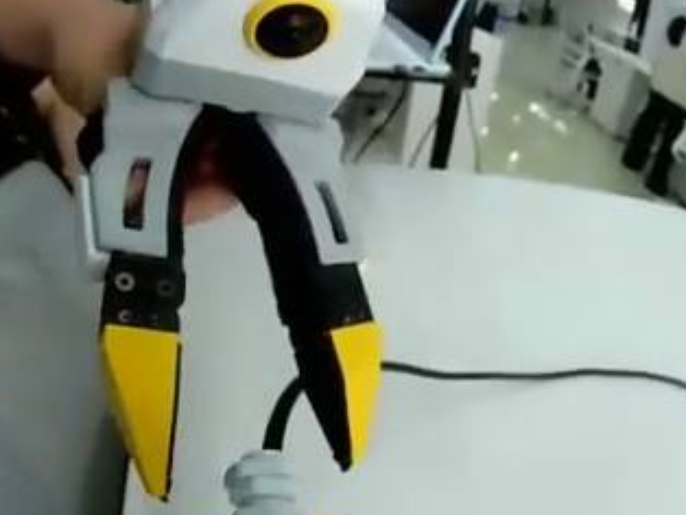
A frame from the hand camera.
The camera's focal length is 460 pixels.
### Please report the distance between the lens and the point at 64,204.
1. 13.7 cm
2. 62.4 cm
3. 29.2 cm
3. 29.2 cm

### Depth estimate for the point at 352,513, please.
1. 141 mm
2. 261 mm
2. 261 mm

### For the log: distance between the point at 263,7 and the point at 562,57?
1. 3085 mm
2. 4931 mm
2. 4931 mm

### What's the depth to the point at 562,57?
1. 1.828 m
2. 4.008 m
2. 4.008 m

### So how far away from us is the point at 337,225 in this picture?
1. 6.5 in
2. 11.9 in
1. 6.5 in

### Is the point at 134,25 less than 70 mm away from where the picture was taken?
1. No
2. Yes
1. No

